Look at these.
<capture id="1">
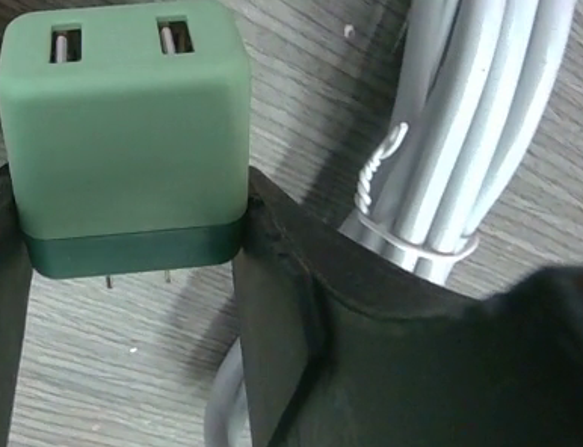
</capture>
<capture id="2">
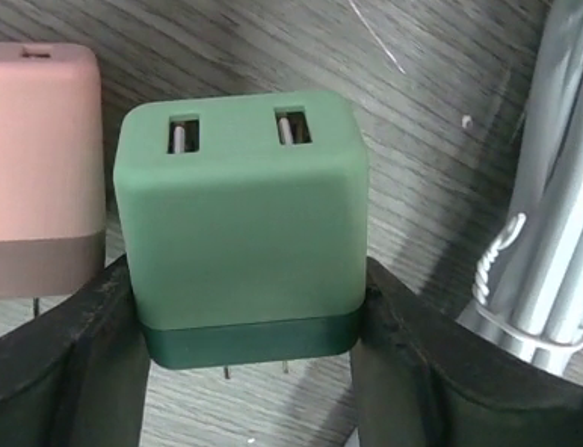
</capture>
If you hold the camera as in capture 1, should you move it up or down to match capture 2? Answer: up
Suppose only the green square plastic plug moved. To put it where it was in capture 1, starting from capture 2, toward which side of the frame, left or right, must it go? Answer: left
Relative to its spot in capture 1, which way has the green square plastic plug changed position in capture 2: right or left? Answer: right
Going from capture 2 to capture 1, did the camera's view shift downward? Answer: yes
